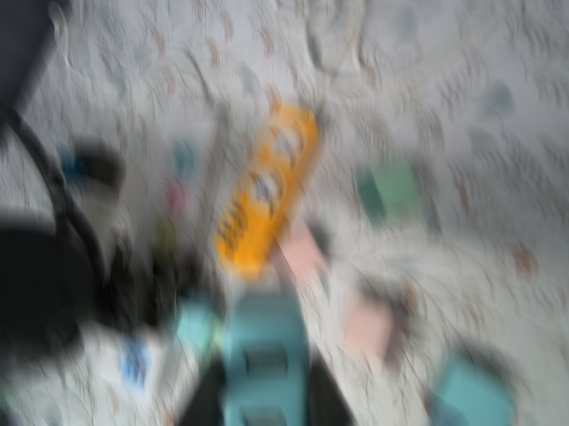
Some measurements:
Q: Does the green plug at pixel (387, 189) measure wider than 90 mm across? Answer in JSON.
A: {"estimate": false}
